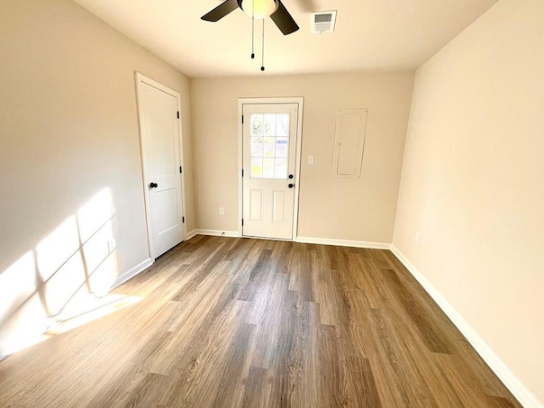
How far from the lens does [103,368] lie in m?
1.43

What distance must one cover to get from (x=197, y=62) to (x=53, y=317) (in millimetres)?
3005

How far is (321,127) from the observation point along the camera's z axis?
132 inches

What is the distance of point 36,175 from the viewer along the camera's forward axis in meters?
1.60

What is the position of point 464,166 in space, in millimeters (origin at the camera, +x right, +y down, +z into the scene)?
(1639, -322, 1972)

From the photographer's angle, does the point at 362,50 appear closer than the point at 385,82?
Yes

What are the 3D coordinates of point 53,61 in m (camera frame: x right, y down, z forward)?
(-1.58, -1.03, 1.68)

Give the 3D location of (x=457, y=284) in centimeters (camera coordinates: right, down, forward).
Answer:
(158, 69, 197)

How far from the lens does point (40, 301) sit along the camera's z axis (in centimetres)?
168

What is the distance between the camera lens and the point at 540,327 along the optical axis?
1237 millimetres

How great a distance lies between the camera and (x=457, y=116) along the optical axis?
2.12 m

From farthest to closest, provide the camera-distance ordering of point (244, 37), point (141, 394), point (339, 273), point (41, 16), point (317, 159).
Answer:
point (317, 159)
point (339, 273)
point (244, 37)
point (41, 16)
point (141, 394)

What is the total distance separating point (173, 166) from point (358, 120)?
8.76 ft

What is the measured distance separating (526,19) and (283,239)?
3.24 m

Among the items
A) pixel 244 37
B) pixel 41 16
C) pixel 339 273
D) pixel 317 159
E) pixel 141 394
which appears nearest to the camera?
pixel 141 394

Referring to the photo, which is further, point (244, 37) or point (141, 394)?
point (244, 37)

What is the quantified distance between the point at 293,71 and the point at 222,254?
106 inches

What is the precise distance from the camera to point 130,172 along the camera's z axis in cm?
246

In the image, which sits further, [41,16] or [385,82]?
[385,82]

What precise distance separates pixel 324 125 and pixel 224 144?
1550 millimetres

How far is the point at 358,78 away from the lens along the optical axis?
318cm

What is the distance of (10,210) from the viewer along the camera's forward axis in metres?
1.46

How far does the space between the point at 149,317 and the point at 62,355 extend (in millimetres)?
543
